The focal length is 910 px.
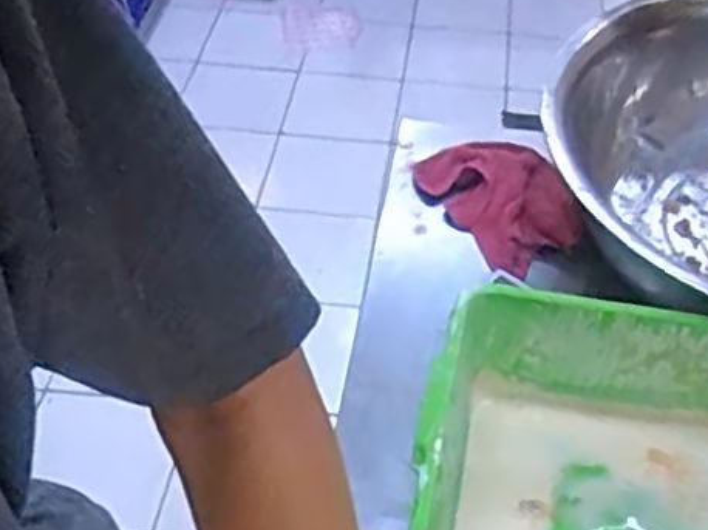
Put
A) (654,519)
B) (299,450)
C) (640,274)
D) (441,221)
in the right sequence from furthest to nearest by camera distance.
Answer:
(441,221) > (640,274) > (654,519) > (299,450)

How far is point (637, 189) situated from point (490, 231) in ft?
0.664

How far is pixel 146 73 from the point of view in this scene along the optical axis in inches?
12.24

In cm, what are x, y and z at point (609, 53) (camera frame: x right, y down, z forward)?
(31.2, -25.7, 109.9)

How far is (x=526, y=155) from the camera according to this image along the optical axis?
1084mm

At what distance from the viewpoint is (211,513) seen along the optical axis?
17.27 inches

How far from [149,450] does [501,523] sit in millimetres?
344

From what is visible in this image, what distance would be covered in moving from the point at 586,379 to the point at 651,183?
14.40 inches

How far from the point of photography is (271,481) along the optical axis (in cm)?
41.5

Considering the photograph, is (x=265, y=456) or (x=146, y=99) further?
(x=265, y=456)

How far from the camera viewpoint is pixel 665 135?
3.697ft

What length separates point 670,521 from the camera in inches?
29.03

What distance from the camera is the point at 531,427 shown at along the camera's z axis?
2.696 feet

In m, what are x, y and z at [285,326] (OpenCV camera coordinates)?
(-0.026, 0.025, 0.367)

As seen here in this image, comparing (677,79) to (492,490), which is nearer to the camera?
(492,490)

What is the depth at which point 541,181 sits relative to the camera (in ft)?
3.451

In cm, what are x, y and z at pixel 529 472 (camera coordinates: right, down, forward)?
(15.5, 18.2, 78.3)

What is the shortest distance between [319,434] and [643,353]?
1.463ft

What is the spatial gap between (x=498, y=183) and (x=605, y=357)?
1.089 feet

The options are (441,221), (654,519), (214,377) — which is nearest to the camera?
(214,377)

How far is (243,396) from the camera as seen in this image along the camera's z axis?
407mm

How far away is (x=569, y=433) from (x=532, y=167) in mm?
367

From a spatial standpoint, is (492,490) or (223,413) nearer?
(223,413)
